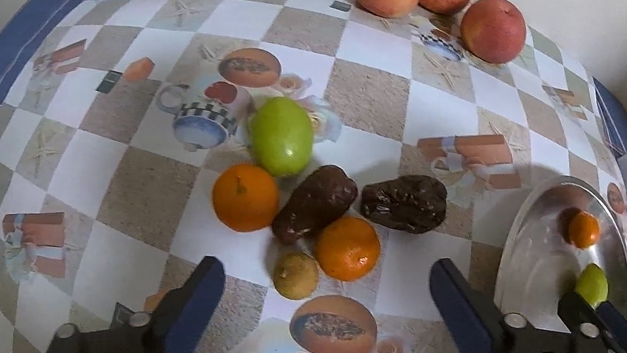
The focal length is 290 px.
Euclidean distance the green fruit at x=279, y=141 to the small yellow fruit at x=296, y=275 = 7.5 cm.
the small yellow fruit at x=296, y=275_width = 2.5 cm.
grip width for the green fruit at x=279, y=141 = 4.0 cm.
